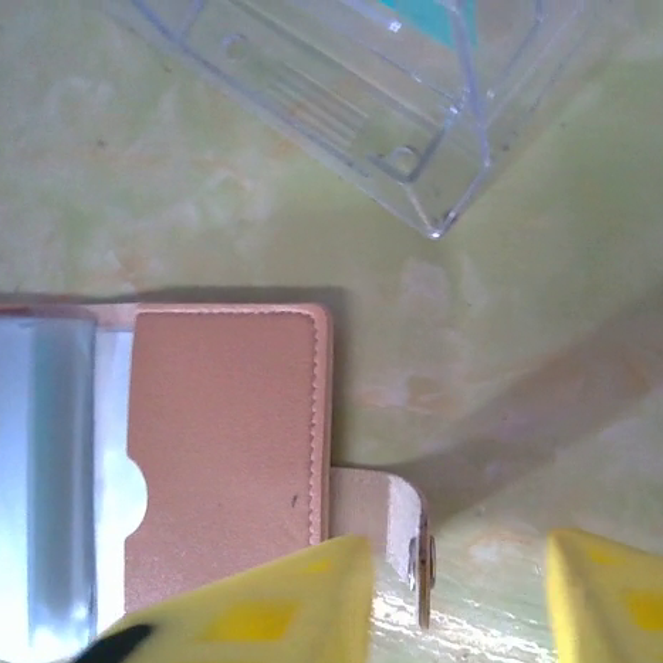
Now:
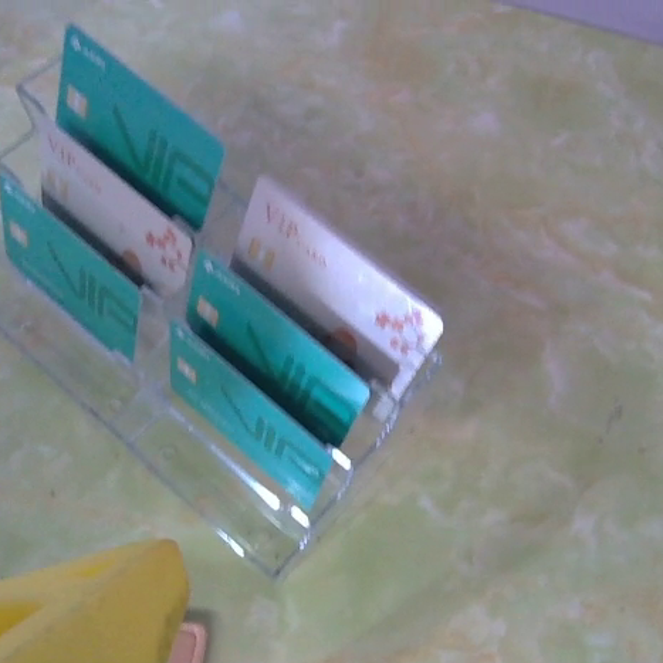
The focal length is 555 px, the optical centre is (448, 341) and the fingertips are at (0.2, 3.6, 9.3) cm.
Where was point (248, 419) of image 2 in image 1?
out of view
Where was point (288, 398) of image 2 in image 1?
out of view
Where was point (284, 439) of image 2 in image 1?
out of view
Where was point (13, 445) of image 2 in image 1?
[43, 85]
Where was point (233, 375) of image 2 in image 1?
out of view
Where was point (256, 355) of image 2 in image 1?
out of view
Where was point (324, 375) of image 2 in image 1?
out of view
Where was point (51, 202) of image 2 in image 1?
out of view
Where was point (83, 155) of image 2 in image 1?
out of view
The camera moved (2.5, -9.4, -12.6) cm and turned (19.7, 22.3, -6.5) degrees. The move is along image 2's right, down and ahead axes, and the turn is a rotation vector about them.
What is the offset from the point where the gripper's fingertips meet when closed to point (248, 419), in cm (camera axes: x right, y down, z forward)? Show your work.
In image 1: out of view, so can't triangulate
Depth by eye ≈ 22.9 cm
Right of the camera = (x − centre x) × depth / focal length = (248 − 448) × 22.9 / 555 = -8.3 cm
Down from the camera = (y − centre y) × depth / focal length = (419 − 341) × 22.9 / 555 = 3.2 cm
Offset = (right, down, depth) − fingertips = (-8.3, 3.2, 22.9) − (0.2, 3.6, 9.3) = (-8.5, -0.4, 13.6) cm
Between the fingers? no
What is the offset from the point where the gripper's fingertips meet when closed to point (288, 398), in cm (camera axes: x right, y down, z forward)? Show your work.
In image 1: out of view, so can't triangulate
Depth by eye ≈ 22.2 cm
Right of the camera = (x − centre x) × depth / focal length = (288 − 448) × 22.2 / 555 = -6.4 cm
Down from the camera = (y − centre y) × depth / focal length = (398 − 341) × 22.2 / 555 = 2.3 cm
Offset = (right, down, depth) − fingertips = (-6.4, 2.3, 22.2) − (0.2, 3.6, 9.3) = (-6.6, -1.3, 12.9) cm
Between the fingers? no
